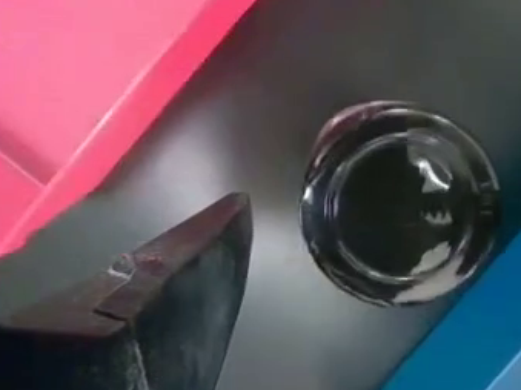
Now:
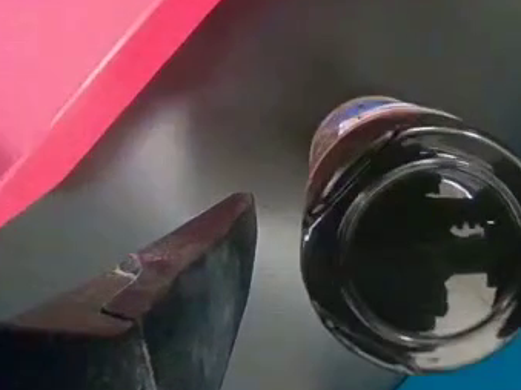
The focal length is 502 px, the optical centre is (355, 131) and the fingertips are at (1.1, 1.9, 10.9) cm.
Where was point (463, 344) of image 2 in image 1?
[431, 282]
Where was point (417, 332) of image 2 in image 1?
[396, 275]
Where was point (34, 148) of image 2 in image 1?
[73, 158]
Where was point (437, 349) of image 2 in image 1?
[412, 287]
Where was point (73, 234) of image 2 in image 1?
[110, 230]
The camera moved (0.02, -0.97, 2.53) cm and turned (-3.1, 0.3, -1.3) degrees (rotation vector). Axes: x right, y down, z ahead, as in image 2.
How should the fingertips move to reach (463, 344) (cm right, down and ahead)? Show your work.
In image 1: (431, 282)
Lens distortion: small
Corrected for the turn = (431, 282) rotated by (3.1, -0.3, 1.3) degrees = (424, 254)
Parallax in y = 254 - 344 = -90 px
Pixels from centre = 254 - 131 = 123 px
Depth = (focal length * move down - pixels from centre * move ahead) / parallax = (502 * (-0.97) - 123 * 2.53) / (-90) = (-486.94 - 311.19) / (-90) = -798.13 / (-90) = 8.9 cm
Right of the camera = (x - centre x) * depth / focal length = (463 - 355) * 8.9 / 502 = 1.9 cm
Down from the camera = (y - centre y) * depth / focal length = (344 - 131) * 8.9 / 502 = 3.8 cm
Offset = (right, down, depth) - fingertips = (1.9, 3.8, 8.9) - (1.1, 1.9, 10.9) = (0.8, 1.9, -2.0) cm
If I closed now, would that point be between the fingertips? maybe
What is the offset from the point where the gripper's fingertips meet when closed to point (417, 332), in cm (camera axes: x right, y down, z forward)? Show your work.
In image 1: (396, 275)
Lens distortion: small
Corrected for the turn = (396, 275) rotated by (3.1, -0.3, 1.3) degrees = (390, 247)
Parallax in y = 247 - 332 = -85 px
Pixels from centre = 247 - 131 = 116 px
Depth = (focal length * move down - pixels from centre * move ahead) / parallax = (502 * (-0.97) - 116 * 2.53) / (-85) = (-486.94 - 293.48) / (-85) = -780.42 / (-85) = 9.2 cm
Right of the camera = (x - centre x) * depth / focal length = (417 - 355) * 9.2 / 502 = 1.1 cm
Down from the camera = (y - centre y) * depth / focal length = (332 - 131) * 9.2 / 502 = 3.7 cm
Offset = (right, down, depth) - fingertips = (1.1, 3.7, 9.2) - (1.1, 1.9, 10.9) = (0.0, 1.8, -1.7) cm
If I closed now, would that point be between the fingertips? maybe
